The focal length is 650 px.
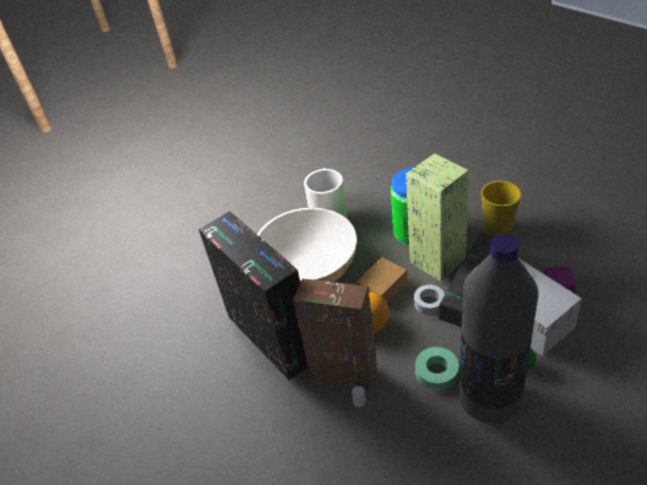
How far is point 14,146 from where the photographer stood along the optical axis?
1577 millimetres

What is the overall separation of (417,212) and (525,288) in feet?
1.069

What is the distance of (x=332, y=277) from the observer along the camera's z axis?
1069mm

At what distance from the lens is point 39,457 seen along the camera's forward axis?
0.961m

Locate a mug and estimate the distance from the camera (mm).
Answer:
(325, 184), 1221 mm

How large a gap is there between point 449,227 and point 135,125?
2.925ft

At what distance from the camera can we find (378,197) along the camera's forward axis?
1.280 metres

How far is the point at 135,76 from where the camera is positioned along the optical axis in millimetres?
1759

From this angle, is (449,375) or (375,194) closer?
(449,375)

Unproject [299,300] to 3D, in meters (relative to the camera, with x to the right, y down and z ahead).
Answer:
(-0.031, 0.077, 0.865)

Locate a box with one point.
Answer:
(256,290)

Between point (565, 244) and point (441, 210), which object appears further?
point (565, 244)

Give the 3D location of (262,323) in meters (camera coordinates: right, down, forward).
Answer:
(-0.088, 0.118, 0.949)

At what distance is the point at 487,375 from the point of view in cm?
83.2

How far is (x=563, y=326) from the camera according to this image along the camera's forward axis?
0.967 metres

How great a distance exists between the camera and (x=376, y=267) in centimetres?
110.2

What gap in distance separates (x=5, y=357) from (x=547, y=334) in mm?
873

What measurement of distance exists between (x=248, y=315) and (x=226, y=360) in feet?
0.332
